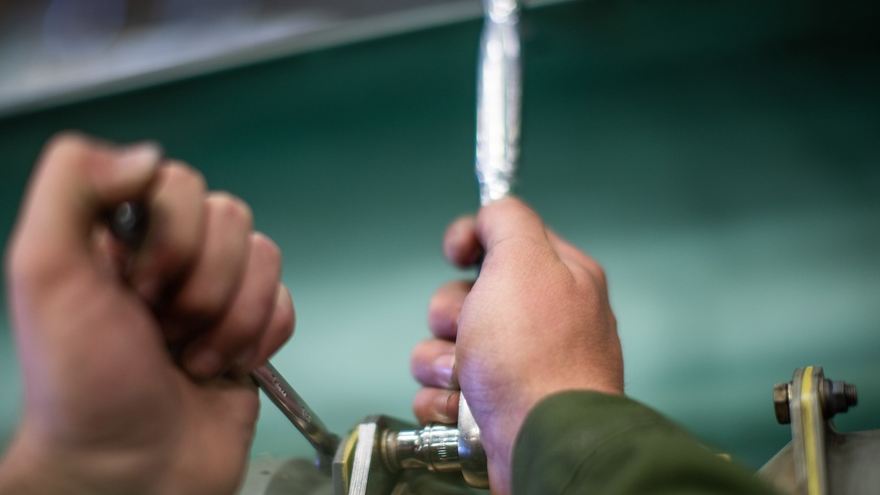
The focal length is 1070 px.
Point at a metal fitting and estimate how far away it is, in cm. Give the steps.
Position in the image: (422, 449)
Endpoints: (382, 450), (457, 448)
Apparent size = √((457 − 382)² + (450 − 448)²) = 75 px
Real size ≈ 2.5 cm
Depth = focal length × real size ÷ apparent size = 1070 × 2.5 ÷ 75 = 35.7 cm
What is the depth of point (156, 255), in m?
0.27
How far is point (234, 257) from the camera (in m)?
0.29
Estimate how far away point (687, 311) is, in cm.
47.9
